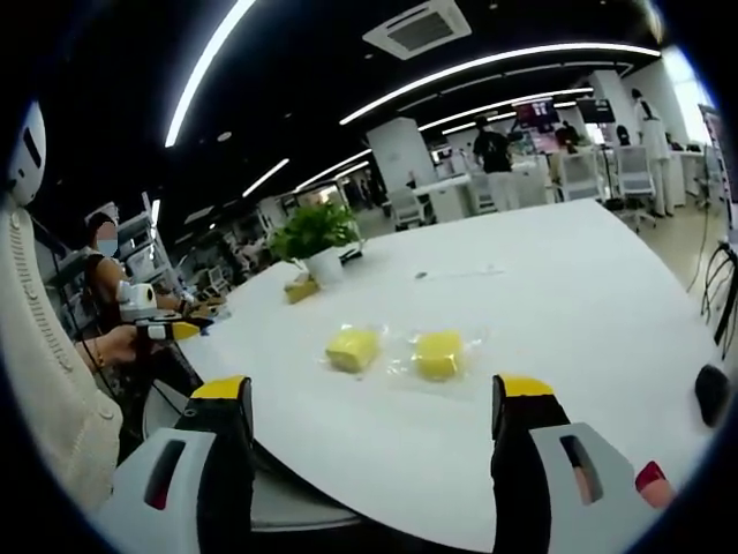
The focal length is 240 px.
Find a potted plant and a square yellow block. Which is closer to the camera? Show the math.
Potted plant: at (321, 227), depth ≈ 92.2 cm
Square yellow block: at (352, 349), depth ≈ 42.8 cm
Compare the depths: 42.8 < 92.2
Closer: square yellow block
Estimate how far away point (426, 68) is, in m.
2.830
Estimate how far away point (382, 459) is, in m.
0.238
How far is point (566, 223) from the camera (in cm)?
61.6
